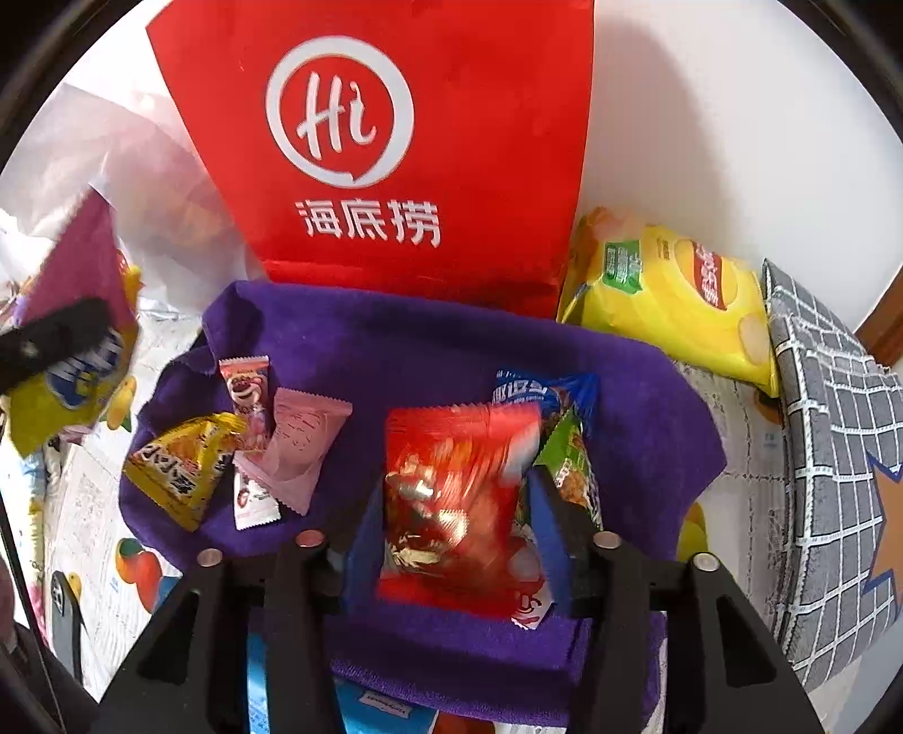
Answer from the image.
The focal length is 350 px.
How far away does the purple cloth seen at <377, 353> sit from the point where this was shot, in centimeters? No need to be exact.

Maybe 23 cm.

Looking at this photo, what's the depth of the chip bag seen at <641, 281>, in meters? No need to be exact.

About 0.19 m from the camera.

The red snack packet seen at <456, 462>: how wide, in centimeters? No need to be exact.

Something like 4 cm.

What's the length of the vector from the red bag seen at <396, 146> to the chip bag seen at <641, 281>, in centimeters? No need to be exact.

That's roughly 16 cm.

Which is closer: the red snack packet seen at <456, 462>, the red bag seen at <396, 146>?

That would be the red snack packet.

